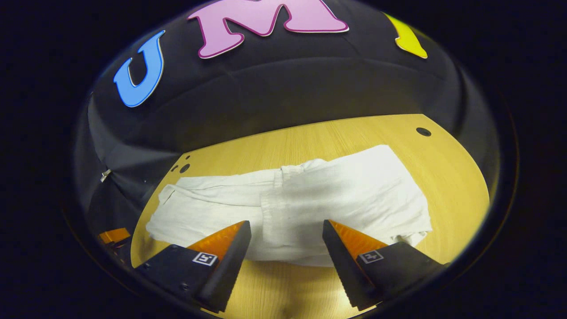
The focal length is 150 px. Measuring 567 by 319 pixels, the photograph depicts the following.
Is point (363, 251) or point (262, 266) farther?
point (262, 266)

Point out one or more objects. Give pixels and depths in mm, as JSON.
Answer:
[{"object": "trousers", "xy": [311, 199], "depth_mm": 201}]

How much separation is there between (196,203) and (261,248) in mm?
233

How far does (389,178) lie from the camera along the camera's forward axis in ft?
0.604

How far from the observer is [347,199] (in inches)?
7.19

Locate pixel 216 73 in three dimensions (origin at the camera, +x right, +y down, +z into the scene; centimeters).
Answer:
(-17.8, -26.0, 28.2)

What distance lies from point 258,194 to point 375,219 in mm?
211

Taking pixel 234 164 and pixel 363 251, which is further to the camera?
pixel 234 164

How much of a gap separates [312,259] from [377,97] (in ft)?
1.631

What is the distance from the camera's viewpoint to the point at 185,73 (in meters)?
0.254

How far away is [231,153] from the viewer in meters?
0.464

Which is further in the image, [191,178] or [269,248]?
[191,178]

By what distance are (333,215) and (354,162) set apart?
4.54 inches

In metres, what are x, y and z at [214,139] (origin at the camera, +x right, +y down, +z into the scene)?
(-0.271, -0.093, 0.514)

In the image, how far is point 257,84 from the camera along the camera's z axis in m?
0.327

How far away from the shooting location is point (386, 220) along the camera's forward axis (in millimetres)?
139

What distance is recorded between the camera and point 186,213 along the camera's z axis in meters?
0.281

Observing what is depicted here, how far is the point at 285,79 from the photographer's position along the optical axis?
31.8 centimetres
